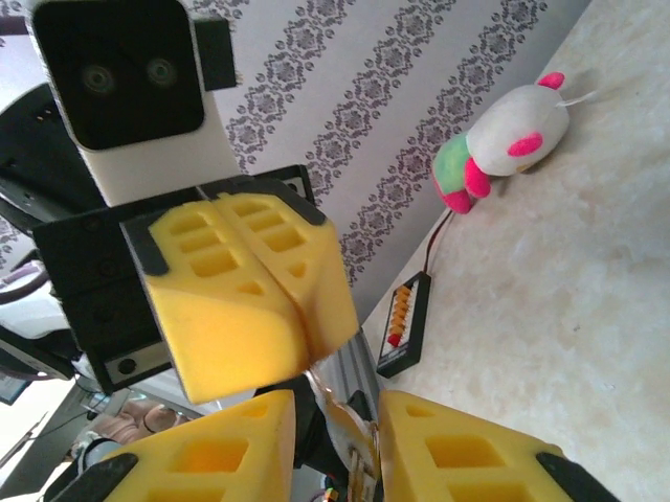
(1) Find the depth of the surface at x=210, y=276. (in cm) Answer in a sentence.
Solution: I'd say 9.5 cm.
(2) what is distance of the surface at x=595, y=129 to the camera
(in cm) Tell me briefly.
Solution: 43.5 cm.
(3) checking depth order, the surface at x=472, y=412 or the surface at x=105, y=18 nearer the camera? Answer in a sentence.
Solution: The closer one is the surface at x=105, y=18.
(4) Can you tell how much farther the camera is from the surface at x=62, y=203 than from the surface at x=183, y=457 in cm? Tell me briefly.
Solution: Roughly 12.6 cm farther from the camera.
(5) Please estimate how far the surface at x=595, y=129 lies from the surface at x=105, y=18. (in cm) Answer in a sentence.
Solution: I'd say 47.4 cm.
